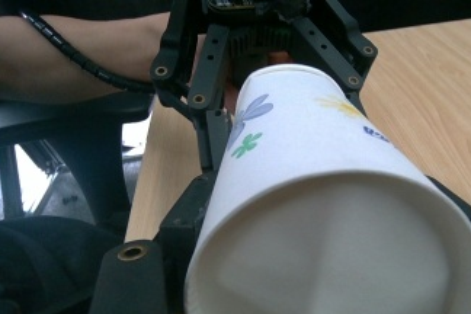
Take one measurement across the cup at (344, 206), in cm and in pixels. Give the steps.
True span ≈ 5.2 cm
Edge pixels: (209, 205), (456, 208)
Span in the image = sqrt((456 - 209)^2 + (208 - 205)^2) = 247 px
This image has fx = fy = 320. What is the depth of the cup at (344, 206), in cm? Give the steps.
Distance = focal length * true span / span in the image = 320 * 5.2 / 247 = 6.7 cm
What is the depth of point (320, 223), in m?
0.07
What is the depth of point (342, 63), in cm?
15.3
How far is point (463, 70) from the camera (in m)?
0.42
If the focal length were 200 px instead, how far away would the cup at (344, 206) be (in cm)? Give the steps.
Distance = focal length * true span / span in the image = 200 * 5.2 / 247 = 4.2 cm
